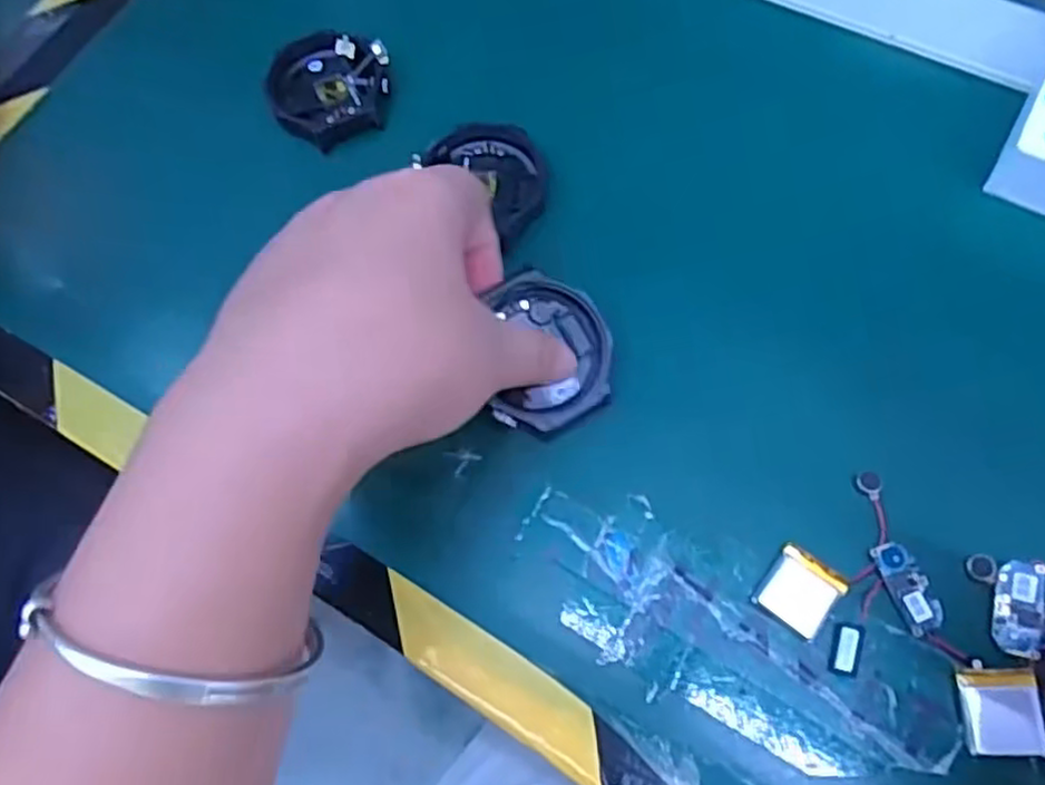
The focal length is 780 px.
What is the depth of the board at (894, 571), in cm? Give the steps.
Opposite edges: (865, 472), (974, 667)
Real size ≈ 6.9 cm
Apparent size = √((974 - 865)² + (667 - 472)²) = 223 px
Depth = focal length · real size / apparent size = 780 · 6.9 / 223 = 24.1 cm
